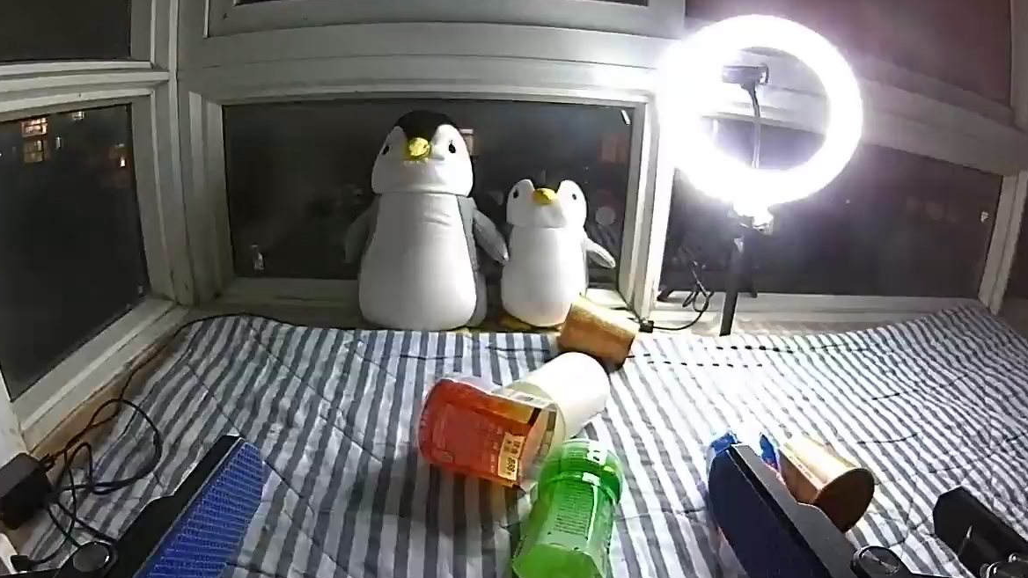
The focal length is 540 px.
Does the orange-red package measure more than 70 mm in width?
a. No b. Yes
b. Yes
Where the orange-red package at (476, 430) currently is, that's where the green bottle at (564, 553) should go; what's the move in the camera's left/right, up/down and forward/back directions?
a. left by 58 mm / up by 55 mm / forward by 108 mm b. right by 58 mm / down by 55 mm / forward by 108 mm c. left by 58 mm / down by 55 mm / forward by 108 mm d. right by 58 mm / up by 55 mm / forward by 108 mm
a. left by 58 mm / up by 55 mm / forward by 108 mm
